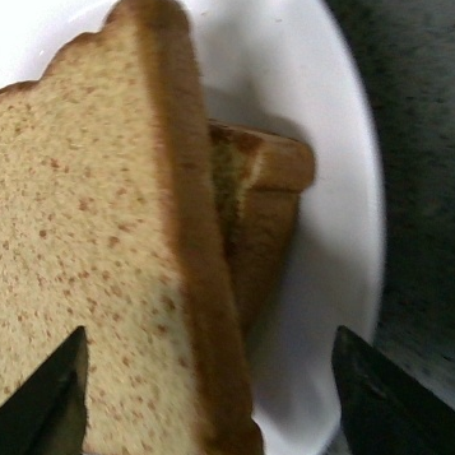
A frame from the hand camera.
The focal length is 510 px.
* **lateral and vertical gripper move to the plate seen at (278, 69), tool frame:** 0.9in right, 1.5in up
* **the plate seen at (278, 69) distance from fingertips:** 2.9in
